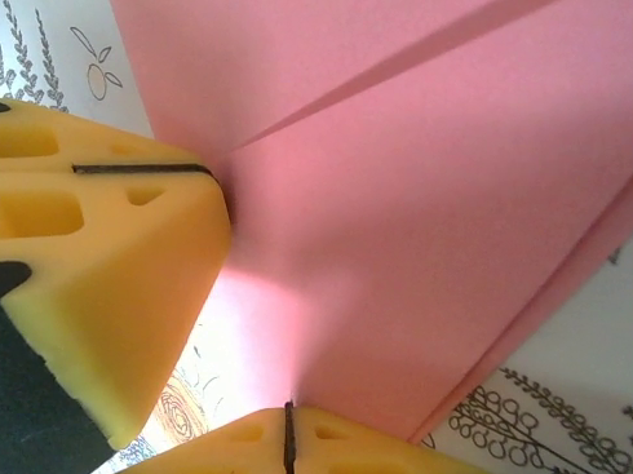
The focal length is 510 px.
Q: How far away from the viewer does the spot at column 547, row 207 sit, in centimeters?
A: 5.0 cm.
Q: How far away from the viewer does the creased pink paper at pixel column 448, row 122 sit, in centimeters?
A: 5.5 cm.
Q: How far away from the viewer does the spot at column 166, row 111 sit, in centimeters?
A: 9.2 cm.
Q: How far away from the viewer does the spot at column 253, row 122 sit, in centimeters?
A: 7.6 cm.
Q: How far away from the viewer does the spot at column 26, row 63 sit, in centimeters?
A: 13.4 cm.
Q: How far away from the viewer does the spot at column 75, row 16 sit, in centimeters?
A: 10.5 cm.
